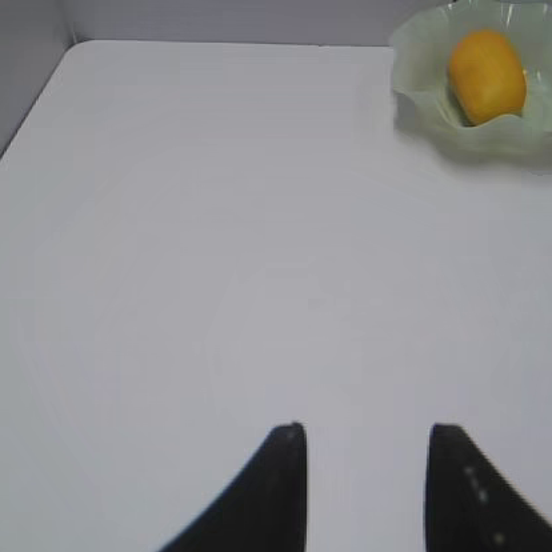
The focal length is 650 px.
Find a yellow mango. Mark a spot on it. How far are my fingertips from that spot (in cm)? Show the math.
Where the fingertips would meet: pixel (363, 469), depth ≈ 12.0 cm
Yellow mango: pixel (486, 67), depth ≈ 56.3 cm
Ahead = object depth - fingertip depth = 56.3 - 12.0 = 44.3 cm
Right of the fingertips ≈ 11.3 cm
Down from the fingertips ≈ -22.8 cm
Straight-line distance = sqrt(ahead^2 + right^2 + down^2) = sqrt(44.3^2 + 11.3^2 + (-22.8)^2) = 51.1 cm
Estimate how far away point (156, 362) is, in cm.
42.1
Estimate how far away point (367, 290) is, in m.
0.462
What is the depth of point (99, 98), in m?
0.617
